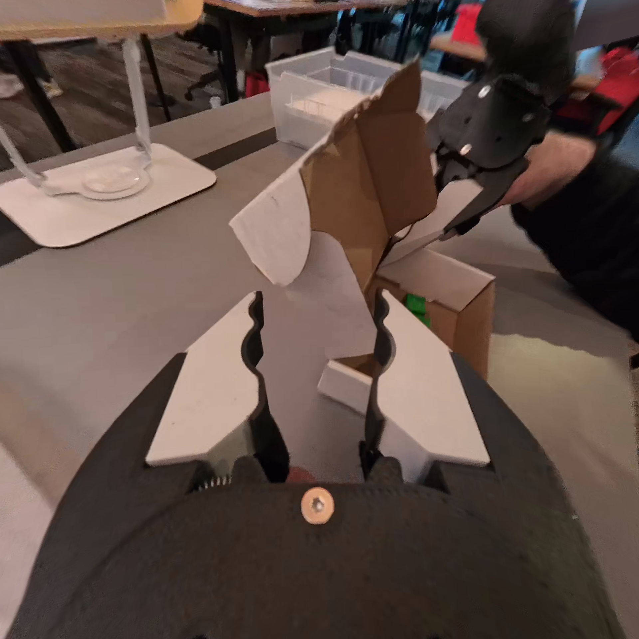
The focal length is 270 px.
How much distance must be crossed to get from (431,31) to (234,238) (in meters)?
6.321

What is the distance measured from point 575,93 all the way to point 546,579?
194.6cm

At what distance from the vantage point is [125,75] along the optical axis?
9.026 feet

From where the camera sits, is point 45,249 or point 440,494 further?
point 45,249

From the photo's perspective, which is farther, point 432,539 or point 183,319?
point 183,319

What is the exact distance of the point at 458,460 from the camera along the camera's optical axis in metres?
0.060

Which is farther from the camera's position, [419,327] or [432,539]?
[419,327]

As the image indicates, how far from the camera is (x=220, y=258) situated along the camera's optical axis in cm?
30.4

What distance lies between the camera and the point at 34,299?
248mm

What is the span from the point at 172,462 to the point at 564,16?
246 mm

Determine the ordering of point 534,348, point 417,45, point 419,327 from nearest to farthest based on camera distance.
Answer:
point 419,327 < point 534,348 < point 417,45

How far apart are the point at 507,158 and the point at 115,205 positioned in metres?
0.417

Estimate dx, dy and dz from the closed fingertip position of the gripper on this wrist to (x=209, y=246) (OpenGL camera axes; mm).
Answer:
(-129, 70, -162)

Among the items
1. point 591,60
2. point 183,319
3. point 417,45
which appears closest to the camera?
point 183,319

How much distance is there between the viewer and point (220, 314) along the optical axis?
260 millimetres

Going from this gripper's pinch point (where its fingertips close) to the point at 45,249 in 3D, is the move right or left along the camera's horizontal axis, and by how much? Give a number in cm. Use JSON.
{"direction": "left", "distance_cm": 29.1}

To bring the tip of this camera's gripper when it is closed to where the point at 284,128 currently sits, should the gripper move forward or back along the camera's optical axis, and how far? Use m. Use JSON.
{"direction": "forward", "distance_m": 0.319}

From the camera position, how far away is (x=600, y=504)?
0.196m

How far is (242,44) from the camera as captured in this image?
2.010 meters

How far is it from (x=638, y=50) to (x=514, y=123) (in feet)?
9.399

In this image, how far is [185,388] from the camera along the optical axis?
0.078 metres

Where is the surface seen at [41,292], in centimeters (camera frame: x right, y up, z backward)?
(-26.3, 2.6, -25.3)

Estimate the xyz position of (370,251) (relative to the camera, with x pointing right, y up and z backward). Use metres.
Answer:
(0.041, 0.054, -0.216)

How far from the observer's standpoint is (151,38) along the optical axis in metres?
3.644

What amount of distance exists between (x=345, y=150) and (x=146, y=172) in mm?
338

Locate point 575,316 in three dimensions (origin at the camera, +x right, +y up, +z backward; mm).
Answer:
(294, 4, -307)

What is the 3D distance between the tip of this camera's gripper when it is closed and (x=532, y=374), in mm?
239
